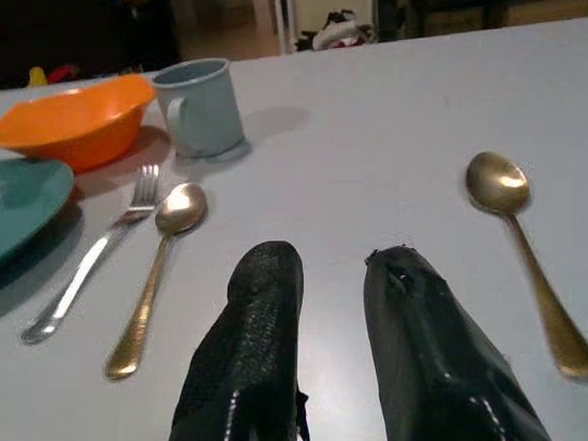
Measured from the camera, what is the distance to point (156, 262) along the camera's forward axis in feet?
1.06

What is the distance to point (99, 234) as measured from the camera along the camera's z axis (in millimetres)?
377

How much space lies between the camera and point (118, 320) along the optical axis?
11.32 inches

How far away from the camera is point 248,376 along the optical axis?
0.06 meters

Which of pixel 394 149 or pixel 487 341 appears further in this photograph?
pixel 394 149

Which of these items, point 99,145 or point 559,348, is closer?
point 559,348

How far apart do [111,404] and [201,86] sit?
28.6cm

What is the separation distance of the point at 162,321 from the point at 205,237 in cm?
8.5

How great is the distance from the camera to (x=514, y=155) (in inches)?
14.83

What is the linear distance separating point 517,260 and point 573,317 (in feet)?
0.16

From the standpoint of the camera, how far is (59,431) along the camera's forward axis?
230mm

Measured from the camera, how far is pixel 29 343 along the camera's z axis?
283 millimetres

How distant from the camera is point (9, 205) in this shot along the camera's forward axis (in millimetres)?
419

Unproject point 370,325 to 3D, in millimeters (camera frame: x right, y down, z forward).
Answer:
(16, 22, 93)

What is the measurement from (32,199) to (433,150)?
37.7 cm

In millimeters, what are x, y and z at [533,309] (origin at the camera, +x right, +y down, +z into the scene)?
(132, 49, 240)

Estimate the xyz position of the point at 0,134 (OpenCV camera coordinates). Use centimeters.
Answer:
(-32.1, -9.4, 48.3)

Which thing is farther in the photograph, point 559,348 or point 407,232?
point 407,232

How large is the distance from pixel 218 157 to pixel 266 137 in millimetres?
60

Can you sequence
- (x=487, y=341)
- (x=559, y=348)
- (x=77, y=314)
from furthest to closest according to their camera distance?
1. (x=77, y=314)
2. (x=559, y=348)
3. (x=487, y=341)

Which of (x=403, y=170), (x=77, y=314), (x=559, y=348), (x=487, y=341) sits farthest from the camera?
(x=403, y=170)

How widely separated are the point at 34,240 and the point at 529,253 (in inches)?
15.31

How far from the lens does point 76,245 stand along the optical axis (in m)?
0.37
